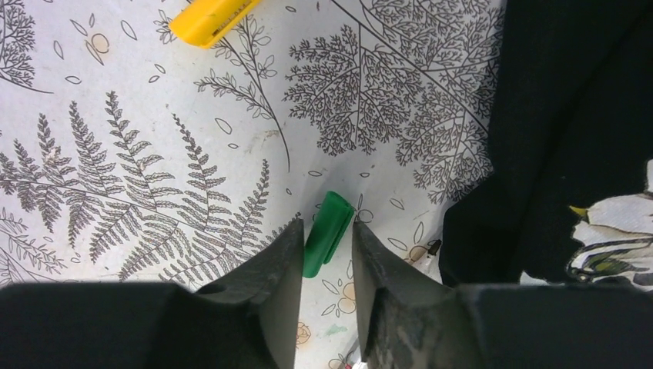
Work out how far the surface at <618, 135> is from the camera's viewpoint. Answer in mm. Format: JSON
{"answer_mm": 89}
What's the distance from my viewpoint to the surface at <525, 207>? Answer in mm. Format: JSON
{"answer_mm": 111}
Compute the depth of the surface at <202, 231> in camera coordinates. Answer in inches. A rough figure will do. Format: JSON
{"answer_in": 6}
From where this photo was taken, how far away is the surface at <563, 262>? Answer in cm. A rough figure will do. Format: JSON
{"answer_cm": 10}
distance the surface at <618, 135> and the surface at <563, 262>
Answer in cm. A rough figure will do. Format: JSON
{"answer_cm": 4}
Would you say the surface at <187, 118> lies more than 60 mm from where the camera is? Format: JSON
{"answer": true}
